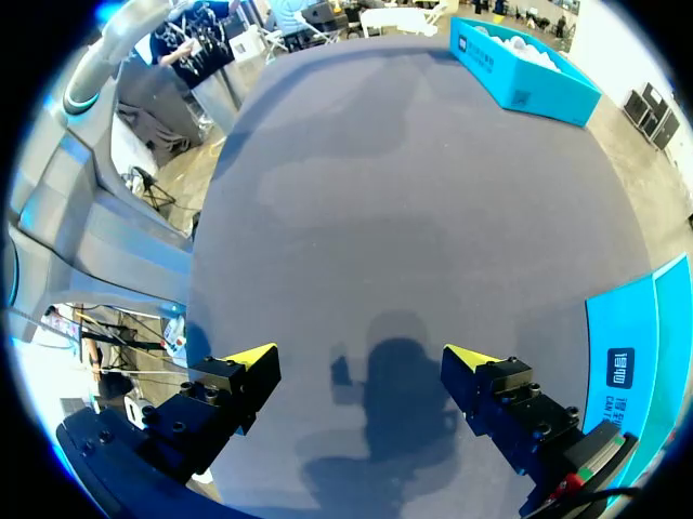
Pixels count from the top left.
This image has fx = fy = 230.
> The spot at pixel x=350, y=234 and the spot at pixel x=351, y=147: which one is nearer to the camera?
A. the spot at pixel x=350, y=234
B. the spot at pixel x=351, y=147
A.
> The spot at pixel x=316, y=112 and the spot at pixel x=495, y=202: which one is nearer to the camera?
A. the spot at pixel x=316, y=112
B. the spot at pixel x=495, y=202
B.
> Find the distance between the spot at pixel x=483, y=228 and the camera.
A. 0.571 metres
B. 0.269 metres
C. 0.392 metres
B.
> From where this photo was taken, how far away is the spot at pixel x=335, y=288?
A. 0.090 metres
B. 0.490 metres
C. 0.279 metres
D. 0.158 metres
C.
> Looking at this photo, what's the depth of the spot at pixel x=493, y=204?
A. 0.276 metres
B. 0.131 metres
A.
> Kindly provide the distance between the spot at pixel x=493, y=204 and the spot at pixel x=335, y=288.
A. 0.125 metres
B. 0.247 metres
B.
